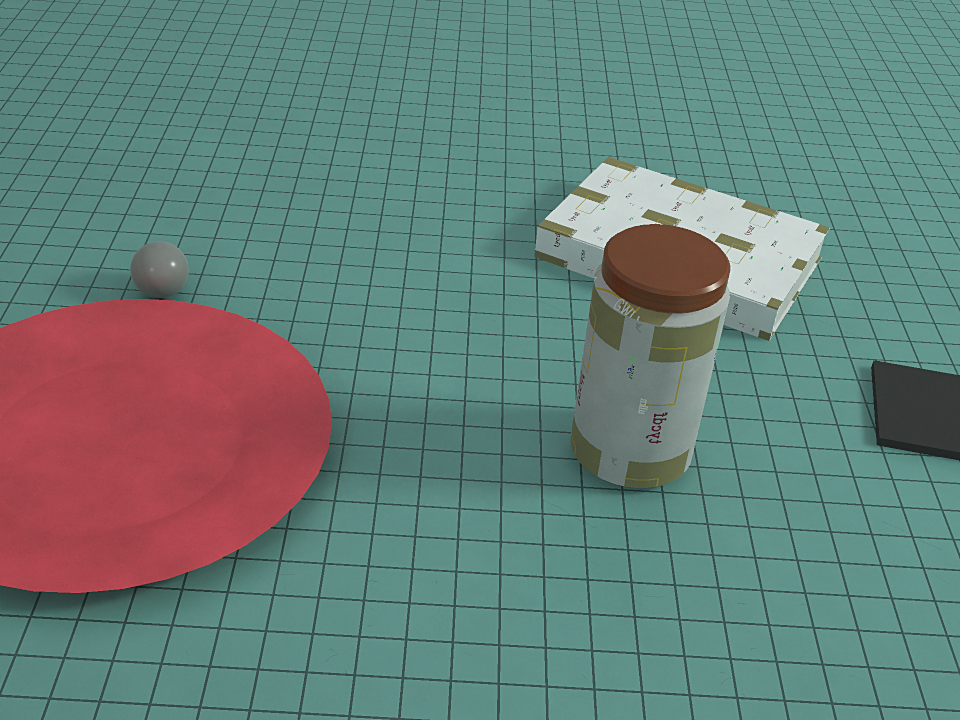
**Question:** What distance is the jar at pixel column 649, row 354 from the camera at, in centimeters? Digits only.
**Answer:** 66.8

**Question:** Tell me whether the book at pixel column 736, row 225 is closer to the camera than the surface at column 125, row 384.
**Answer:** no

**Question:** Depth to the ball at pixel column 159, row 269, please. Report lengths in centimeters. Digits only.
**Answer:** 83.2

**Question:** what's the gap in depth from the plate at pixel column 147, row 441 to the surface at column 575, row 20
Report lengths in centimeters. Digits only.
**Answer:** 55.6

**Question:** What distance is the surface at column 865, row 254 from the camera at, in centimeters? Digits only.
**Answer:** 96.5

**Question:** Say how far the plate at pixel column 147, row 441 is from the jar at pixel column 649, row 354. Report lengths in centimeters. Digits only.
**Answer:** 30.8

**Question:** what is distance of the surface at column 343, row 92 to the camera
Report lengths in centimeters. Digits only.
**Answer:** 112.6

